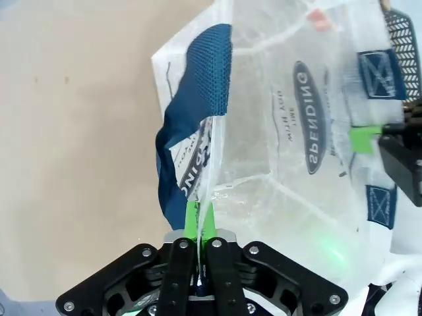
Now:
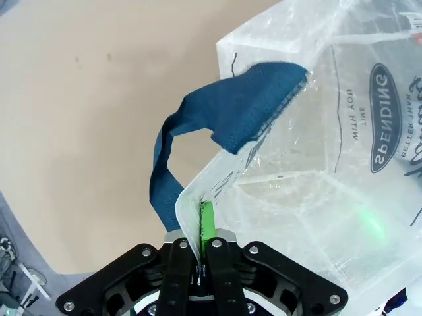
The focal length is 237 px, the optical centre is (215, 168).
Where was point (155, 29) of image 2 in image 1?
[115, 57]
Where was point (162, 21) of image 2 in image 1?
[123, 50]
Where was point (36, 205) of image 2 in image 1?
out of view
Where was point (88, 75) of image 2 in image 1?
[48, 98]
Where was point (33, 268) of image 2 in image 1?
out of view
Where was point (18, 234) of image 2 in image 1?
out of view
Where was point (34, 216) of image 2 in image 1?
out of view
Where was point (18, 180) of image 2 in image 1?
out of view
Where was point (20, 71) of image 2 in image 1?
out of view
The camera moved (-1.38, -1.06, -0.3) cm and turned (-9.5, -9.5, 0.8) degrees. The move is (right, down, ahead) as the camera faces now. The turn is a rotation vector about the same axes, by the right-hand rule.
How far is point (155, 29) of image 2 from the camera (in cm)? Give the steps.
Same point in image 1: (115, 57)
Lens distortion: too large to triangulate
Depth by eye ≈ 31.0 cm
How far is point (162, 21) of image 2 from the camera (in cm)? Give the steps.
Same point in image 1: (123, 50)
Lens distortion: too large to triangulate
Depth by eye ≈ 30.7 cm
